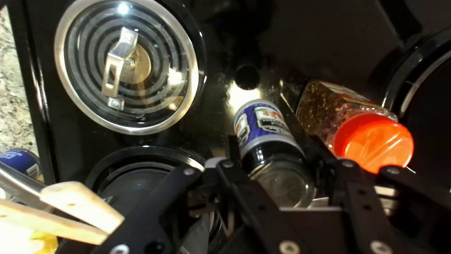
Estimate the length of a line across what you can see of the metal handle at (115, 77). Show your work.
Physical span ~ 9.9 cm
Edges: (110, 106), (126, 28)
Span in pixels = sqrt((126 - 110)**2 + (106 - 28)**2) = 80 px
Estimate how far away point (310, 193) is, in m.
0.149
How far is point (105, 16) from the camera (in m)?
0.301
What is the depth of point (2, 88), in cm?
40.5
